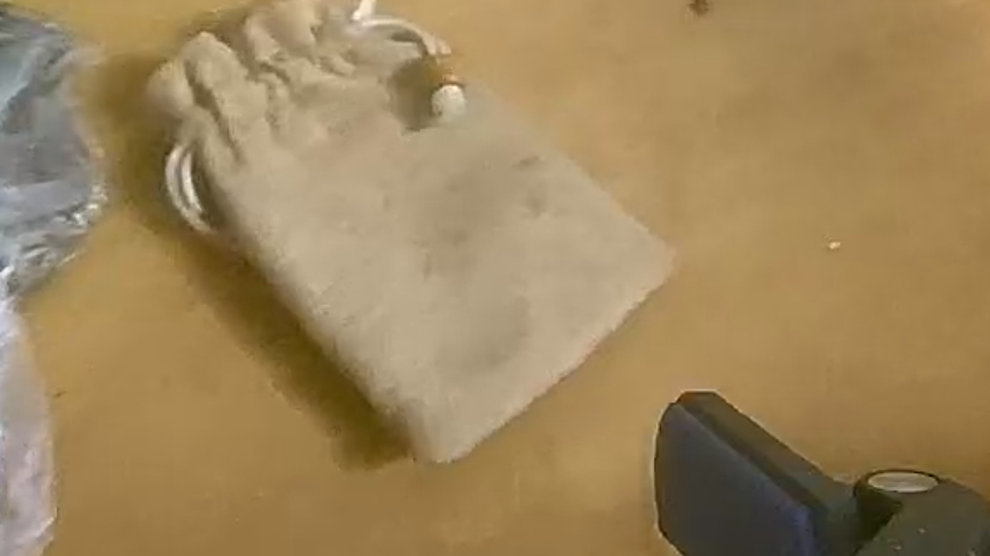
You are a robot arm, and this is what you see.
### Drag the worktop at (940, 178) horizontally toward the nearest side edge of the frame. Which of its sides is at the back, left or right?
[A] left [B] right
A

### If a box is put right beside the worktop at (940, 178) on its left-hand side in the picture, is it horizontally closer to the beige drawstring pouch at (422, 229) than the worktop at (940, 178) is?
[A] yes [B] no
A

